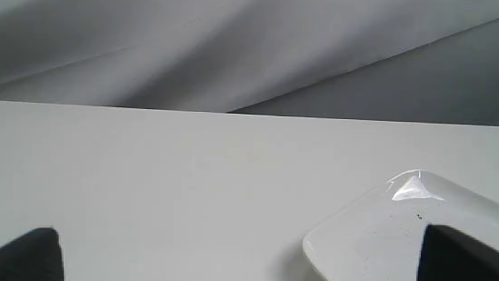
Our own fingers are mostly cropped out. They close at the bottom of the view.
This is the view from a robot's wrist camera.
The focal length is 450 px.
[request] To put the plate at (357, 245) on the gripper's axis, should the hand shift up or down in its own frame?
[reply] To aim directly at the plate at (357, 245), the end effector must shift, in its own frame, down.
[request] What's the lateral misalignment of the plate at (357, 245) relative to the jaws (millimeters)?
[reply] For the plate at (357, 245): 107 millimeters to the right.
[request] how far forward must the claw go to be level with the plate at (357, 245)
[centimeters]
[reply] Approx. 25.2 centimeters.
